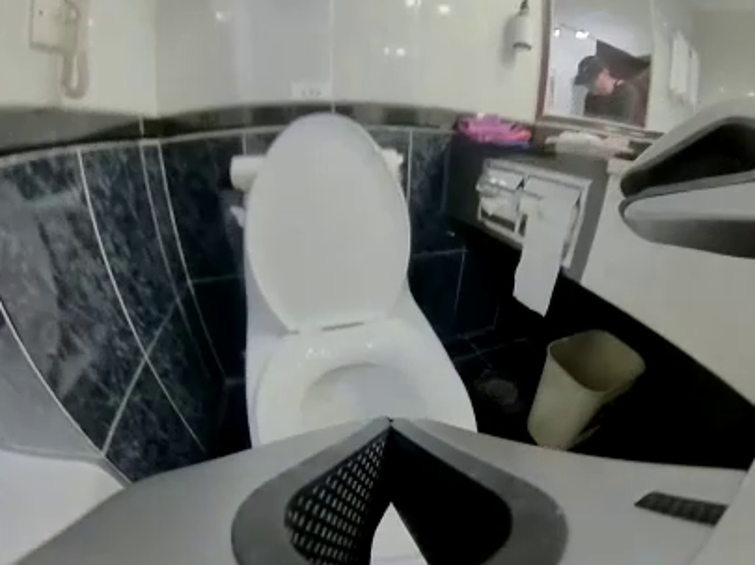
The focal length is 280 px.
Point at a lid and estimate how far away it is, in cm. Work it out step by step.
Location: (327, 211)
Edges: (247, 222), (409, 222)
Size in pixels = 409 - 247 = 162 px
Actual size ≈ 35.1 cm
Depth = focal length × actual size / size in pixels = 280 × 35.1 / 162 = 60.7 cm
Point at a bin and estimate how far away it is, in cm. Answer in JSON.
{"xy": [591, 368], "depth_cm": 78.2}
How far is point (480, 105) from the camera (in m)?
0.797
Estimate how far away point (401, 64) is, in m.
0.679
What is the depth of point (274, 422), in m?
0.413
